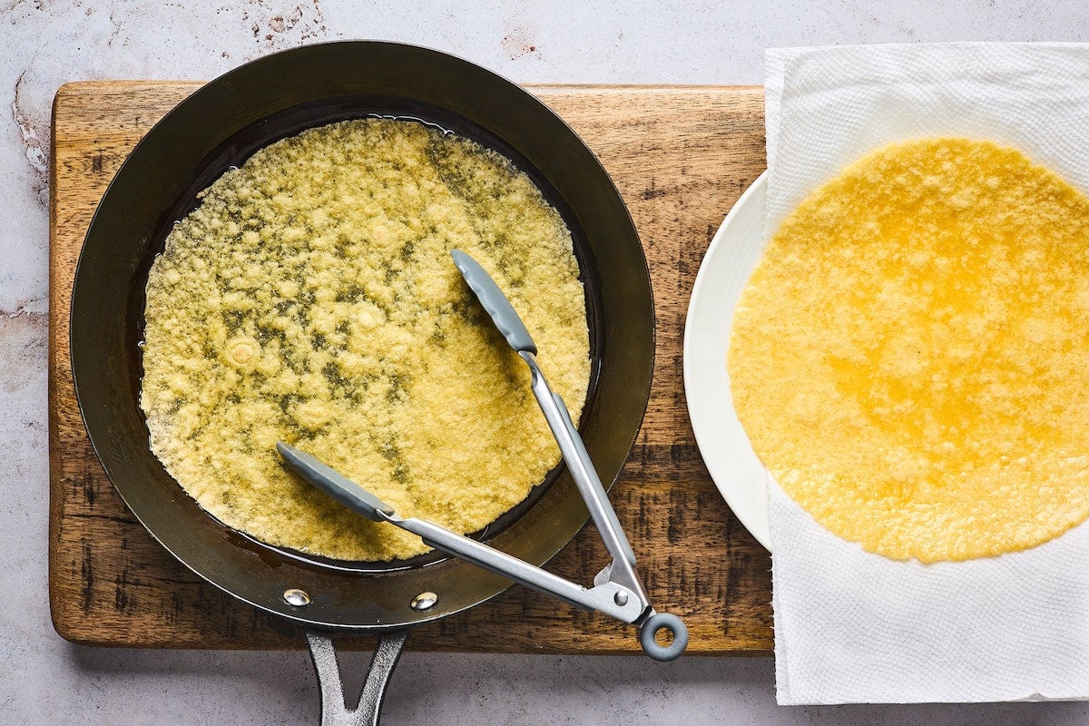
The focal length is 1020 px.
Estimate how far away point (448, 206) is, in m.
0.547
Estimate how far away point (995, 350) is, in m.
0.559
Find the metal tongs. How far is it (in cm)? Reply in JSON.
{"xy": [606, 583], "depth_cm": 46.0}
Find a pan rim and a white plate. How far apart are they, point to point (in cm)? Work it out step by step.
Pan rim: at (103, 441), depth: about 51.8 cm
White plate: at (710, 360), depth: about 54.6 cm
Offset across the image: about 31.5 cm
Depth offset = 54.6 - 51.8 = 2.8 cm
Total distance = sqrt(offset across the image^2 + depth offset^2) = sqrt(31.5^2 + 2.8^2) = 31.6 cm
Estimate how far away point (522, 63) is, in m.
0.600
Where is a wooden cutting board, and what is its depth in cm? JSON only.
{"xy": [648, 495], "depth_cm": 55.3}
